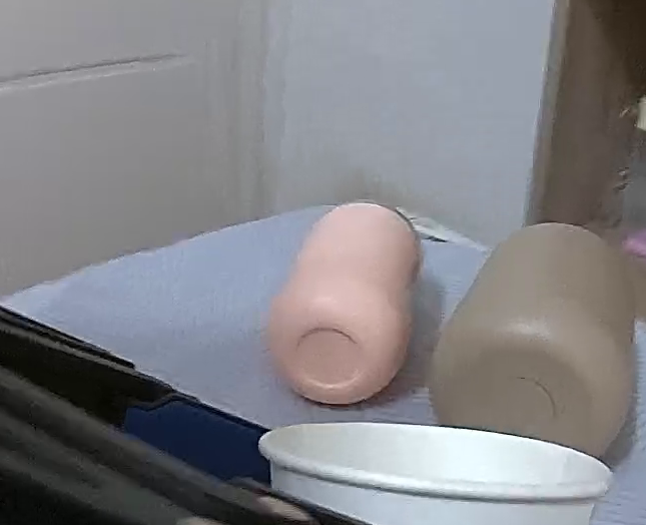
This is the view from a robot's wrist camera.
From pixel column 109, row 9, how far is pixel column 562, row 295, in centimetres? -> 123.9 centimetres
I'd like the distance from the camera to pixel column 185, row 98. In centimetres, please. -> 146.7 centimetres
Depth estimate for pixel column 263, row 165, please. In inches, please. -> 64.9 inches
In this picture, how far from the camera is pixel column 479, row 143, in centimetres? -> 124.8 centimetres
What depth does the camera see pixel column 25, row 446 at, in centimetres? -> 6.8 centimetres
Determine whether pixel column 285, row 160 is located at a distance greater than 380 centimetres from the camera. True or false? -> False
